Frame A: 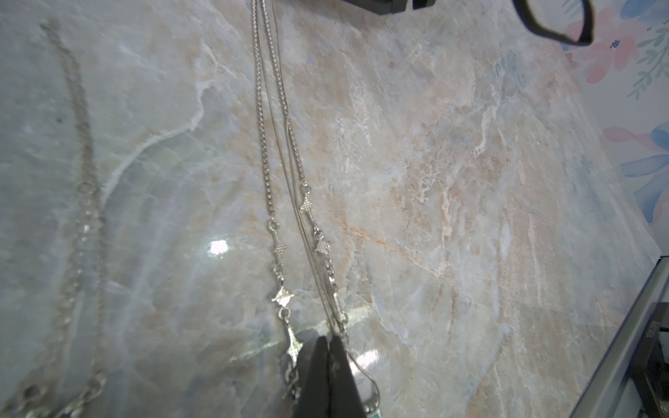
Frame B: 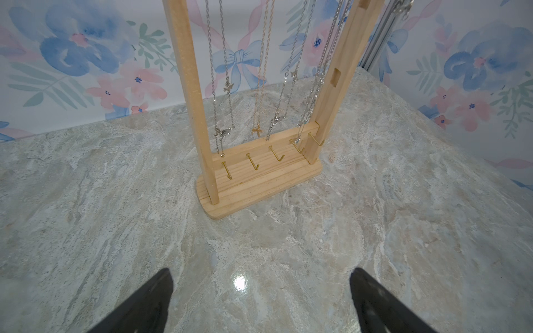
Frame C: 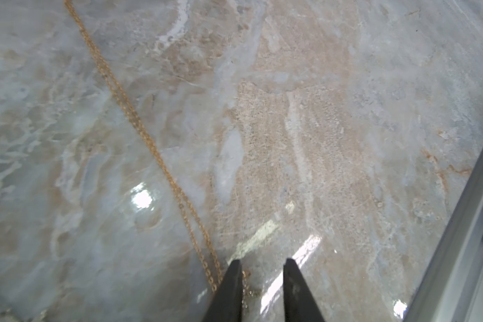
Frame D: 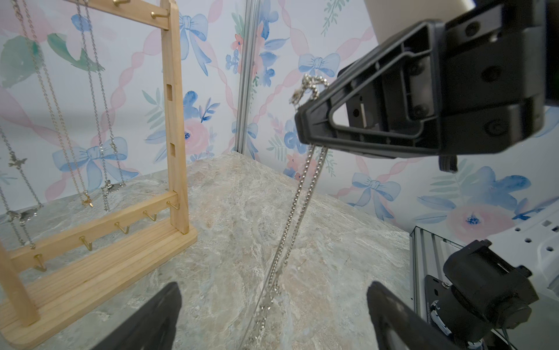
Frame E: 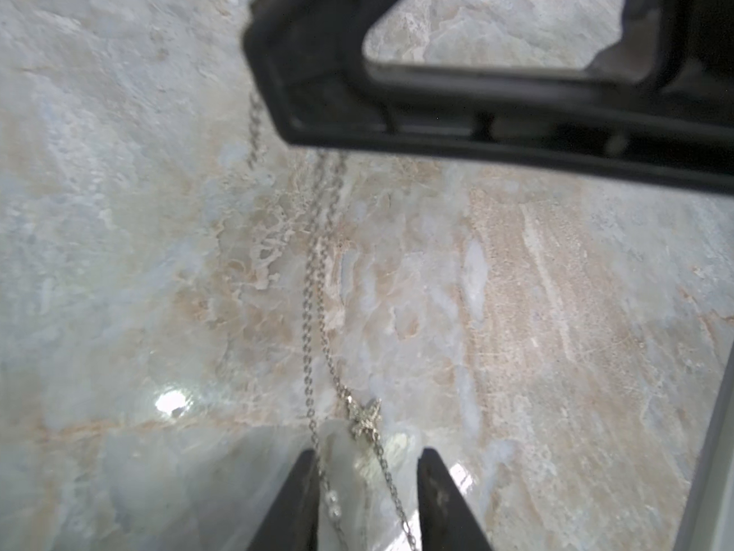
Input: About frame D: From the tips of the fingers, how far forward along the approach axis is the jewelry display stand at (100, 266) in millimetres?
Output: The jewelry display stand at (100, 266): 154 mm.
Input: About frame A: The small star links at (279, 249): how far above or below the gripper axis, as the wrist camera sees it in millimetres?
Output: 28 mm up in the wrist view.
